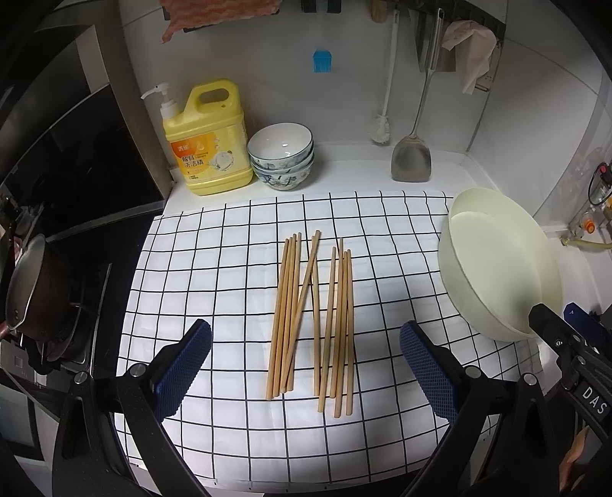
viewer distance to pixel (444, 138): 45.0 cm
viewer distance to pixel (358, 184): 45.0 cm
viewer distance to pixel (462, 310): 28.0 cm
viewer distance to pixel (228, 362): 26.9 cm
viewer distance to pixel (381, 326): 29.4 cm
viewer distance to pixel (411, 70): 31.1 cm
